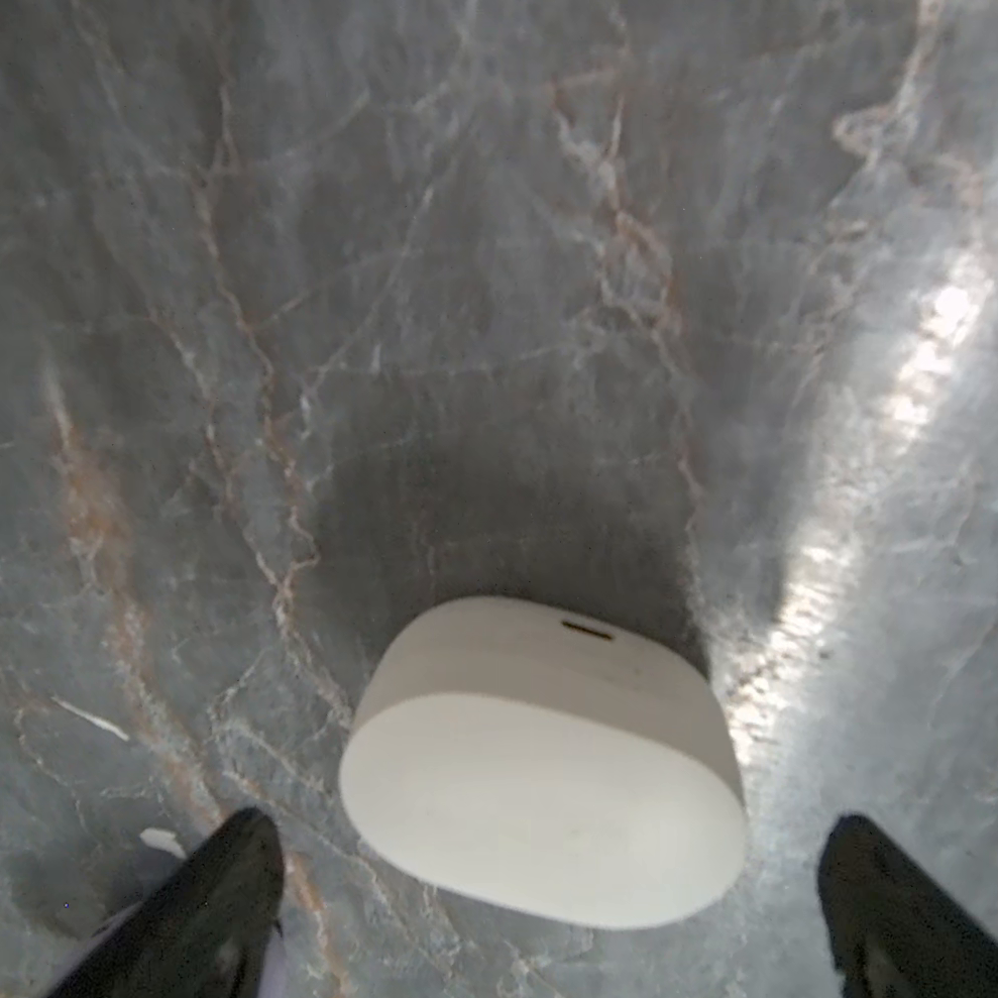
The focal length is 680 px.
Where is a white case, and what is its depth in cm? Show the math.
Location: (540, 772)
Edge pixels: (358, 706), (747, 821)
Size in pixels = sqrt((747 - 358)^2 + (821 - 706)^2) = 406 px
Physical size: about 5.5 cm
Distance from the camera = focal length * physical size / size in pixels = 680 * 5.5 / 406 = 9.2 cm
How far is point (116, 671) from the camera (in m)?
0.125
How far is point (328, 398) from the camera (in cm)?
9.8
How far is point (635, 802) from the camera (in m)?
0.092
